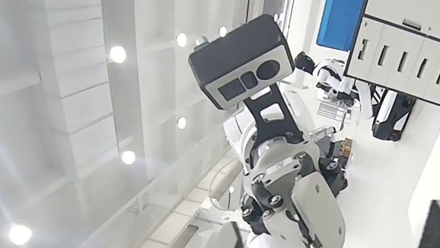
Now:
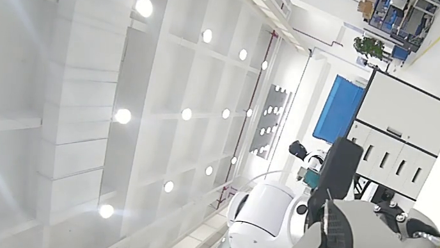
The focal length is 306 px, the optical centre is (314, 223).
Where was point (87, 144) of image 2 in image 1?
[91, 91]
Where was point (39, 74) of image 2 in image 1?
[20, 26]
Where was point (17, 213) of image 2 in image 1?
[46, 172]
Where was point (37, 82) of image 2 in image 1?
[20, 36]
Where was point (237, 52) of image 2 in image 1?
out of view
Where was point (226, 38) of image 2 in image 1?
out of view
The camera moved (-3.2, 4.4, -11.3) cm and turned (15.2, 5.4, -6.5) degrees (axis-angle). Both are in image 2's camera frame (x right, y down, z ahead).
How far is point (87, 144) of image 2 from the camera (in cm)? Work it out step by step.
In image 1: (91, 91)
Lens distortion: too large to triangulate
Depth ~ 340.2 cm
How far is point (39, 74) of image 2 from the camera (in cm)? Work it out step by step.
In image 1: (20, 26)
Lens distortion: too large to triangulate
Depth ~ 269.0 cm
